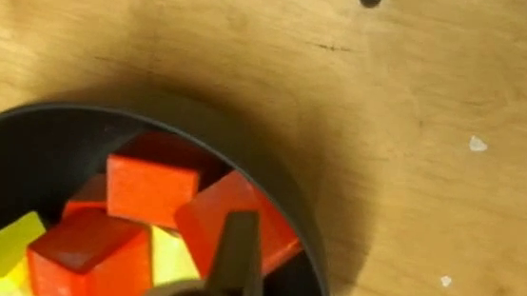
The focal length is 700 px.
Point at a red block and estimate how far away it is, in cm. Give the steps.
Pixel: (87, 258)
Edges: (29, 245), (150, 280)
Span in the image = √((150 - 29)² + (280 - 245)²) = 126 px
True span ≈ 4.9 cm
Distance from the camera = focal length × true span / span in the image = 700 × 4.9 / 126 = 27.2 cm
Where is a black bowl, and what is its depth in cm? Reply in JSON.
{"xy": [20, 161], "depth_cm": 30.2}
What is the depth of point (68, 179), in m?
0.325
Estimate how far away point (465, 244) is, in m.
0.317
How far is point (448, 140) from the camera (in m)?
0.293
